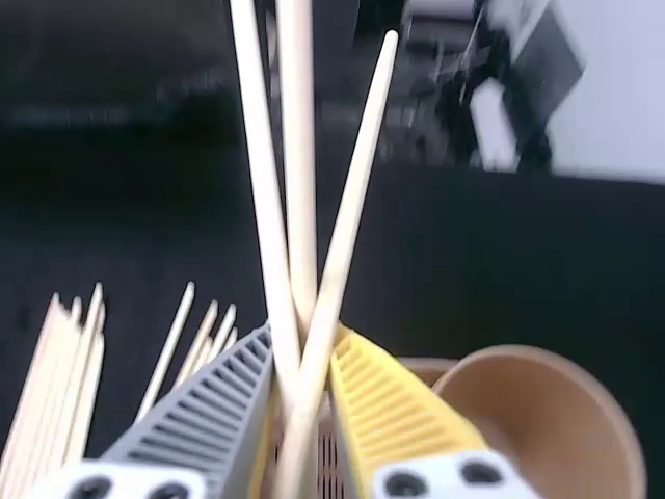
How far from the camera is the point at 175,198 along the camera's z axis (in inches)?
16.57

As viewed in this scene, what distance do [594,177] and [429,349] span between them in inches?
10.68

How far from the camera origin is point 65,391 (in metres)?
0.333

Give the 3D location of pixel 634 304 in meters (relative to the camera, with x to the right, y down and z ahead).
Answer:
(0.277, 0.054, 0.420)

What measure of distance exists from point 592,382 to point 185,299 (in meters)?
0.332

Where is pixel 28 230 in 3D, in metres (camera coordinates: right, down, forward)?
(-0.241, -0.011, 0.391)

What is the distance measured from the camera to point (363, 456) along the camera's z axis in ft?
0.276

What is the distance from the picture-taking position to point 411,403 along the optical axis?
9.5 cm

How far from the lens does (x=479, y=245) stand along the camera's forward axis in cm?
43.0

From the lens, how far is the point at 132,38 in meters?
0.416

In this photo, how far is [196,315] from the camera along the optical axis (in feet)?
1.217

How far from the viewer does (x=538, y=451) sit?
0.209 metres

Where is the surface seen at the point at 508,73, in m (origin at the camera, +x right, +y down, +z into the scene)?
(0.541, -0.491, 1.373)

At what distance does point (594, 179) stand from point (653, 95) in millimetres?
631

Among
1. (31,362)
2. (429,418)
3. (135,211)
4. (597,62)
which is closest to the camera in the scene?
(429,418)

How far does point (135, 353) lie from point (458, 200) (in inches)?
12.34

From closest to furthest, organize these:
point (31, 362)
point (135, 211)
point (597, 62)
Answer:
point (31, 362) → point (135, 211) → point (597, 62)

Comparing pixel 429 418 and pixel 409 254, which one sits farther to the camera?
pixel 409 254

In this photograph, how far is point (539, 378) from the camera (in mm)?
195

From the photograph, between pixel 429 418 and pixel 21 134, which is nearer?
pixel 429 418

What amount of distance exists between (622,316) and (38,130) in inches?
21.75

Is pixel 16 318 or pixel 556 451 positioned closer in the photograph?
pixel 556 451

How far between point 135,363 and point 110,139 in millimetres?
218
